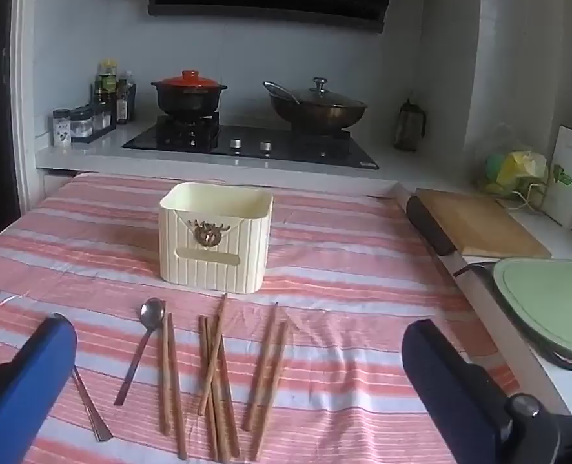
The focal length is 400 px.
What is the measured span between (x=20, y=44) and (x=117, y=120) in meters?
0.571

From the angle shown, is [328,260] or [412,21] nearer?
[328,260]

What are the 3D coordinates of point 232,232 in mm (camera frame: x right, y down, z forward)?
(-74, 2, 545)

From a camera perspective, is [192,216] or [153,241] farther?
[153,241]

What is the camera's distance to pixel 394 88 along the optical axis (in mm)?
1471

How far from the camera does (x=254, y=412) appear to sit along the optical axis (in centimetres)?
38.7

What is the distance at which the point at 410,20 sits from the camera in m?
1.357

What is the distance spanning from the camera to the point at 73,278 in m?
0.549

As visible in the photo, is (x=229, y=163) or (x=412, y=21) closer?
(x=229, y=163)

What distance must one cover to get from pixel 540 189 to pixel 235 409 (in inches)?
37.47

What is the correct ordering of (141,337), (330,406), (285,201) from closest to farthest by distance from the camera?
(330,406) → (141,337) → (285,201)

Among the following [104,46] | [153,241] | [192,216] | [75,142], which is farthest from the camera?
[104,46]

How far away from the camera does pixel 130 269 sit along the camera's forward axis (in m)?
0.602

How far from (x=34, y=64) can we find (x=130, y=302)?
80.2 centimetres

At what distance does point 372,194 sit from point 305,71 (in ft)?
2.195

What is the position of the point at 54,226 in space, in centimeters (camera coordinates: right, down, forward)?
(-45.0, -0.5, 68.2)

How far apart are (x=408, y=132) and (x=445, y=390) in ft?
4.729

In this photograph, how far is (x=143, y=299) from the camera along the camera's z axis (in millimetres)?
539

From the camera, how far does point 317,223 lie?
85.1cm

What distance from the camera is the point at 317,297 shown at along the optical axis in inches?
23.58

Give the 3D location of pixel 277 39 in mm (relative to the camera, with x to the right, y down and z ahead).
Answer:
(-19, -729, 1383)

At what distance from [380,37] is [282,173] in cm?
81.2

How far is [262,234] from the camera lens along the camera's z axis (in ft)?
1.847
